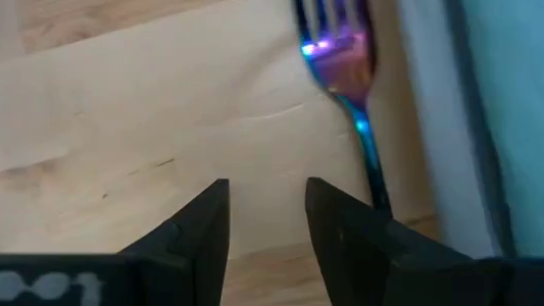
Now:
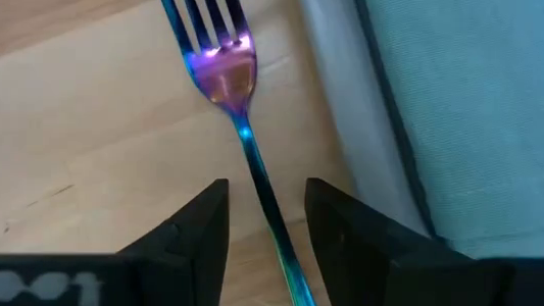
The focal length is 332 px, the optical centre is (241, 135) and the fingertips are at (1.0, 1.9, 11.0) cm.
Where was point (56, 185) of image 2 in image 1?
[160, 157]
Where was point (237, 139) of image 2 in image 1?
[351, 131]
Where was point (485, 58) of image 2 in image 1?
out of view
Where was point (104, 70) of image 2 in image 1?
[221, 51]
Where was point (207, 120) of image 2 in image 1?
[321, 111]
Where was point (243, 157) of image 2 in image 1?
[354, 150]
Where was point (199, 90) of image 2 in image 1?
[316, 79]
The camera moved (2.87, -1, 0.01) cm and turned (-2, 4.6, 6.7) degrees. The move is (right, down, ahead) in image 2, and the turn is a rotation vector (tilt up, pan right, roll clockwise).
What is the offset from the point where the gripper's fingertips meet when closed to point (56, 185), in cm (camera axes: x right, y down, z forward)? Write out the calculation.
Same point in image 1: (160, 157)
Lens distortion: small
Without the rotation = (160, 157) rotated by (2, -4.6, -6.7) degrees = (134, 157)
Shift in x = 134 - 56 = 78 px
Pixels from centre = 134 - 241 = -107 px
Depth = (focal length · move right - pixels from centre · move ahead) / shift = (332 · 2.87 - (-107) · 0.01) / 78 = (952.84 - (-1.07)) / 78 = 953.91 / 78 = 12.2 cm
Right of the camera = (x - centre x) · depth / focal length = (56 - 241) · 12.2 / 332 = -6.8 cm
Down from the camera = (y - centre y) · depth / focal length = (185 - 135) · 12.2 / 332 = 1.8 cm
From the fingertips = (right, down, depth) - fingertips = (-6.8, 1.8, 12.2) - (1.0, 1.9, 11.0) = (-7.8, -0.1, 1.2) cm
Between the fingers? no
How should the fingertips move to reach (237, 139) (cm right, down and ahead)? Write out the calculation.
Same point in image 1: (351, 131)
Lens distortion: small
Without the rotation = (351, 131) rotated by (2, -4.6, -6.7) degrees = (320, 109)
Shift in x = 320 - 237 = 83 px
Pixels from centre = 320 - 241 = 79 px
Depth = (focal length · move right - pixels from centre · move ahead) / shift = (332 · 2.87 - 79 · 0.01) / 83 = (952.84 - 0.79) / 83 = 952.05 / 83 = 11.5 cm
Right of the camera = (x - centre x) · depth / focal length = (237 - 241) · 11.5 / 332 = -0.1 cm
Down from the camera = (y - centre y) · depth / focal length = (139 - 135) · 11.5 / 332 = 0.1 cm
From the fingertips = (right, down, depth) - fingertips = (-0.1, 0.1, 11.5) - (1.0, 1.9, 11.0) = (-1.1, -1.8, 0.5) cm
Between the fingers? maybe
